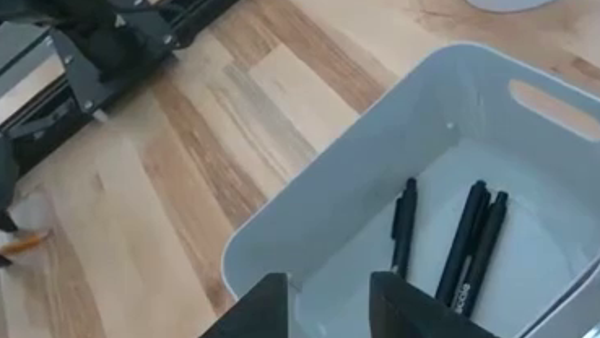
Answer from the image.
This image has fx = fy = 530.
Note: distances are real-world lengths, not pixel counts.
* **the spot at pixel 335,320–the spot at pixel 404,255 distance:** 2.3 inches
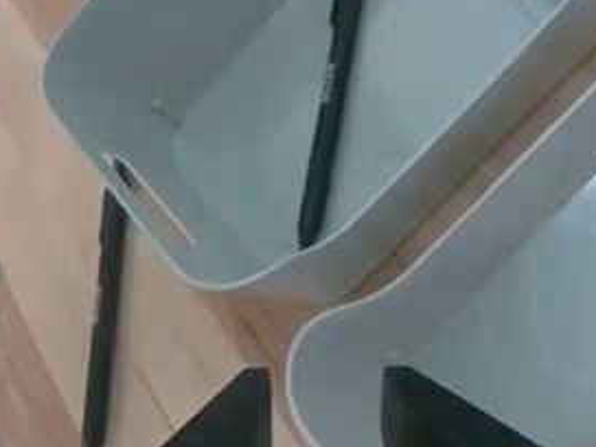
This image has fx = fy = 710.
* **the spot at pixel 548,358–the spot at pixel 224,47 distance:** 7.6 inches
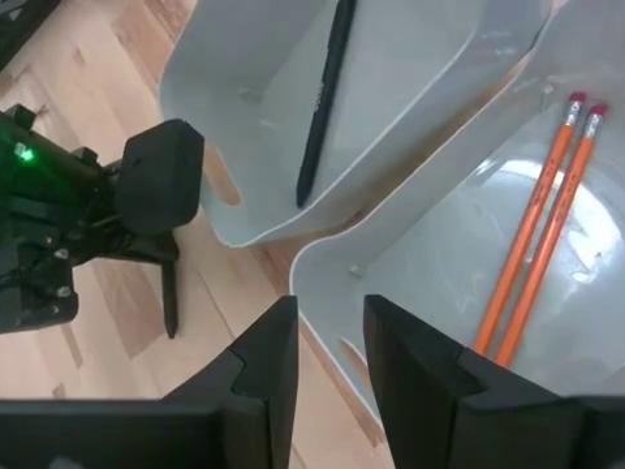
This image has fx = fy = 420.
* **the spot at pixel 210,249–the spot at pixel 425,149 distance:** 6.7 inches
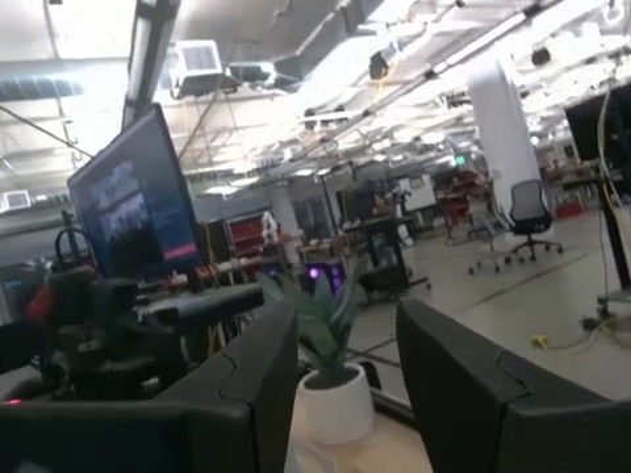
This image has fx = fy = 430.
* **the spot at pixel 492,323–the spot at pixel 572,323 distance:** 23.8 inches
